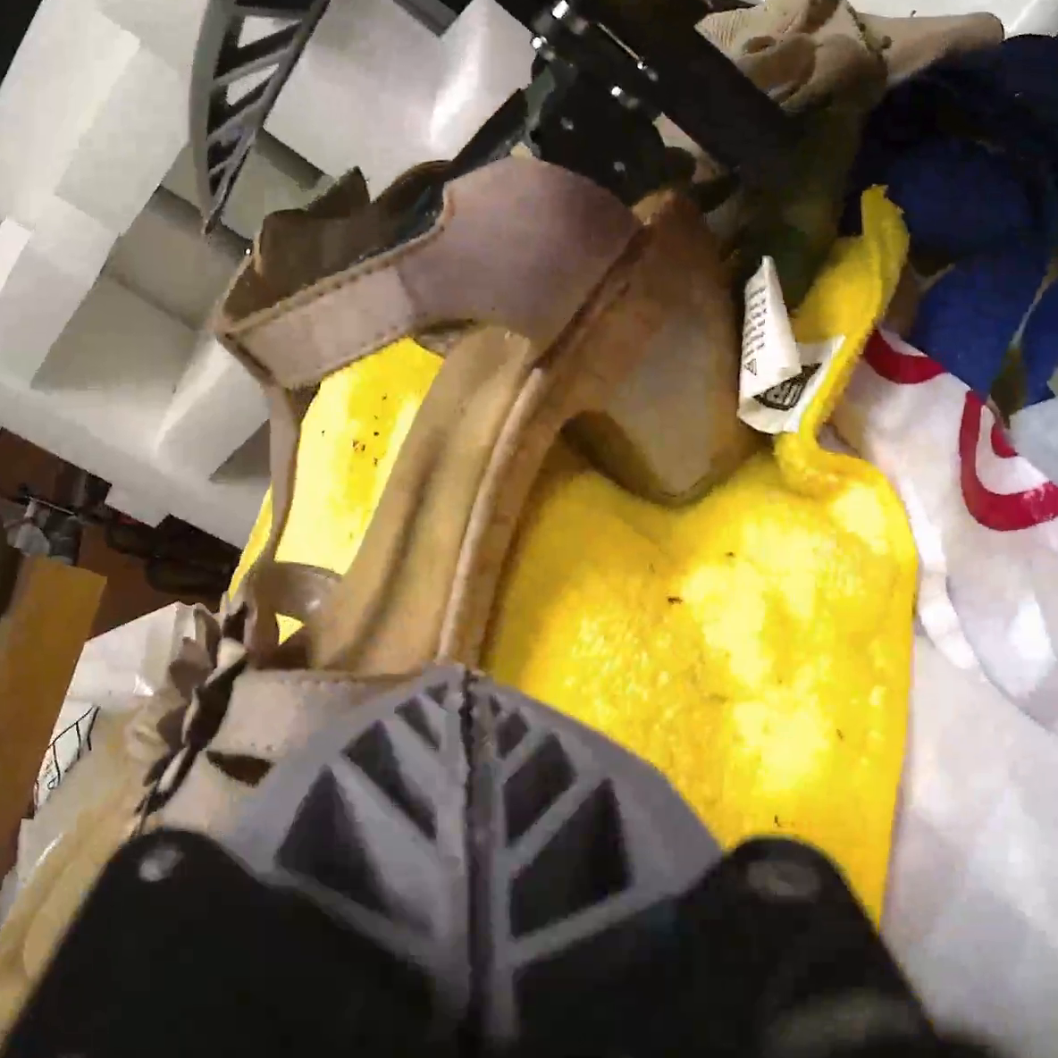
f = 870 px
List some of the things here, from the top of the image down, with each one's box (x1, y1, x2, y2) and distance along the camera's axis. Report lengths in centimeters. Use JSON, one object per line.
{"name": "yellow cloth", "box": [281, 190, 916, 915], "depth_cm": 17.6}
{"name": "white foam block", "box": [155, 333, 267, 476], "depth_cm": 111.2}

